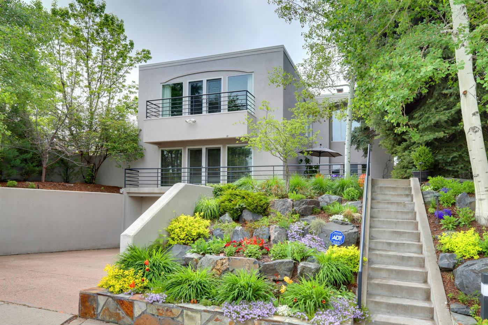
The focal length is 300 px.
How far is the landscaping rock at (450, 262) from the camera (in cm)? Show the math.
Endpoints: (438, 261), (459, 261)
Actual span ≈ 34.2 cm
Apparent span = 459 - 438 = 21 px
Distance from the camera = focal length * actual span / apparent span = 300 * 34.2 / 21 = 488.6 cm
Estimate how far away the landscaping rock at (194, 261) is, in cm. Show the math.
Endpoints: (183, 256), (198, 262)
Actual span ≈ 29.6 cm
Apparent span = sqrt((198 - 183)^2 + (262 - 256)^2) = 16 px
Distance from the camera = focal length * actual span / apparent span = 300 * 29.6 / 16 = 555.0 cm
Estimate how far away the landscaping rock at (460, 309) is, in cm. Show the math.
Endpoints: (449, 306), (470, 311)
Actual span ≈ 28.2 cm
Apparent span = sqrt((470 - 449)^2 + (311 - 306)^2) = 22 px
Distance from the camera = focal length * actual span / apparent span = 300 * 28.2 / 22 = 384.5 cm
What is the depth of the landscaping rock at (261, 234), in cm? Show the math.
Endpoints: (252, 234), (269, 234)
Actual span ≈ 33.6 cm
Apparent span = 269 - 252 = 17 px
Distance from the camera = focal length * actual span / apparent span = 300 * 33.6 / 17 = 592.9 cm
